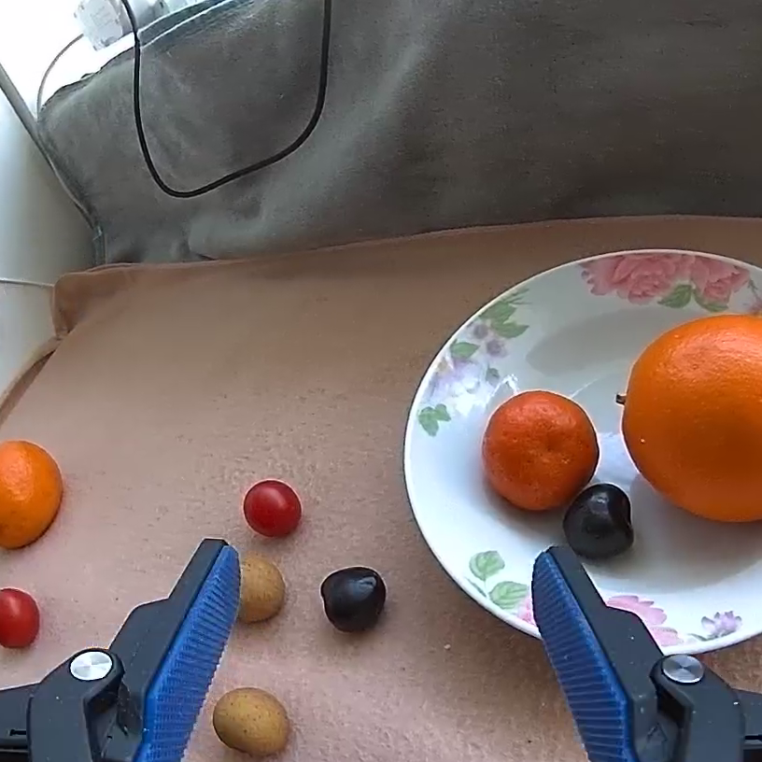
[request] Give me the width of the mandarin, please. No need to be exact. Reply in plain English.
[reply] In reality, the mandarin is 0.04 meters wide.
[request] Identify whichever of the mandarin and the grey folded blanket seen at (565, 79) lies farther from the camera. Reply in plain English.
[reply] Of the mandarin and the grey folded blanket, the camera is farther from the grey folded blanket.
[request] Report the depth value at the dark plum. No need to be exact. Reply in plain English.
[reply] Along the camera's viewing axis, the dark plum is 0.17 meters out.
